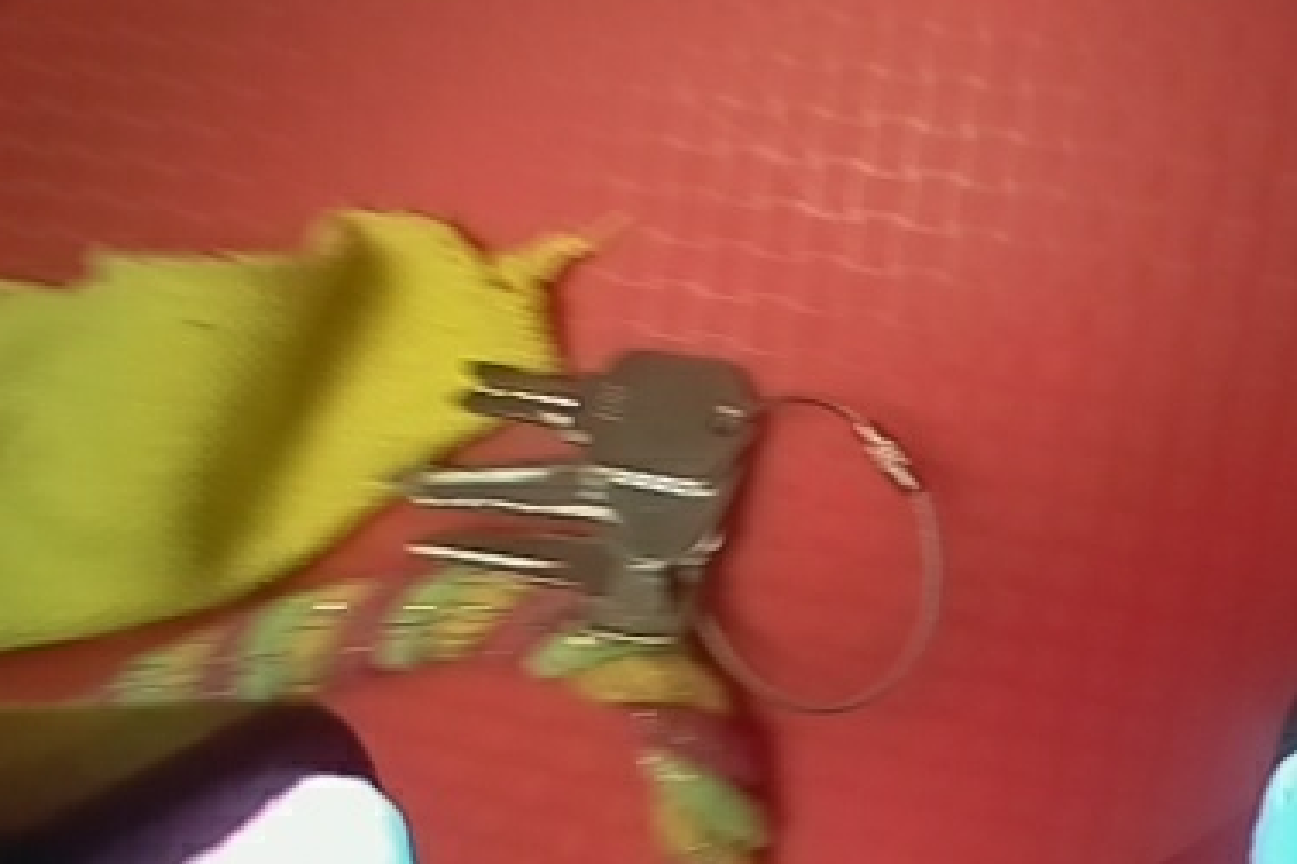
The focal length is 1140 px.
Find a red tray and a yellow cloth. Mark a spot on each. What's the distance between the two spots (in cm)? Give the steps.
Red tray: at (1143, 5), depth ≈ 18.5 cm
Yellow cloth: at (104, 452), depth ≈ 18.3 cm
Offset across the image ≈ 18.6 cm
Depth offset = 18.5 - 18.3 = 0.2 cm
Total distance = √(offset across the image² + depth offset²) = √(18.6² + 0.2²) = 18.6 cm
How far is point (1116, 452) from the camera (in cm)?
18.7
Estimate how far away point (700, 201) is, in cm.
19.7
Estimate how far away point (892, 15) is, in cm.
19.1
